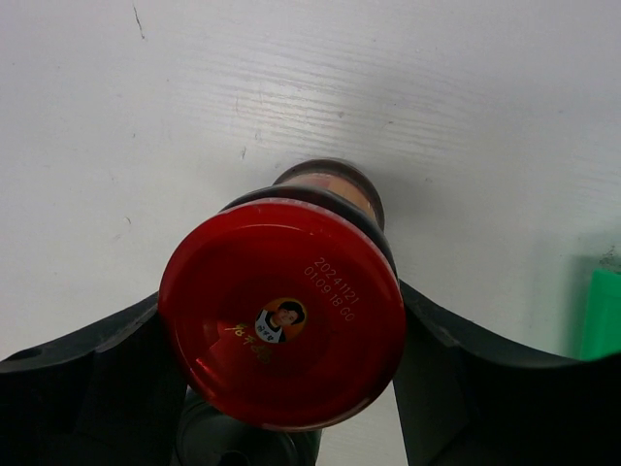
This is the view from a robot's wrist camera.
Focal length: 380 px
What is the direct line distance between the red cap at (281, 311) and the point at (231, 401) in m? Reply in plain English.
Roughly 0.030 m.
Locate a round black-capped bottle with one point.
This photo doesn't show any round black-capped bottle.
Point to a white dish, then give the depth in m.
I can't see the white dish here.
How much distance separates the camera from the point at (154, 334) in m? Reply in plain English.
I'd say 0.103 m.
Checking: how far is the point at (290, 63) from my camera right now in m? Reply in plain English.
Looks like 0.202 m.
